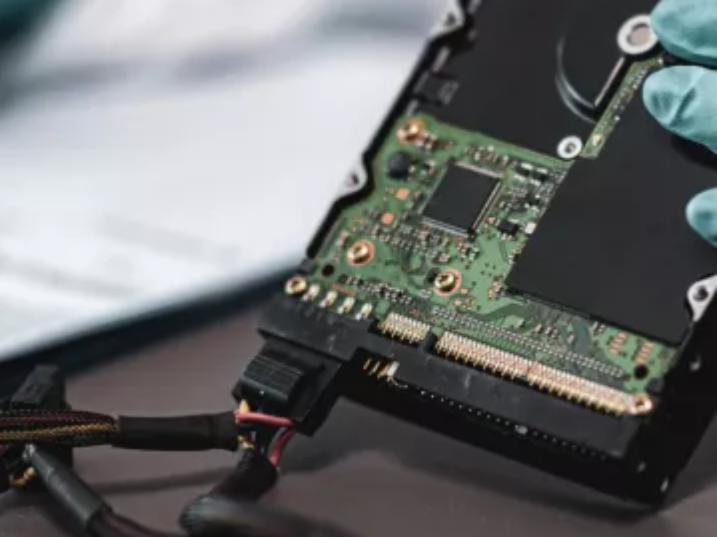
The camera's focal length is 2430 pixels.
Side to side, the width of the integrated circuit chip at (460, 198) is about 0.5 inches.
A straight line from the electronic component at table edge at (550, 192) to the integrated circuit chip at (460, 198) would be 0.8 inches long.
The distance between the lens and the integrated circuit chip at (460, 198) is 21.0 inches.
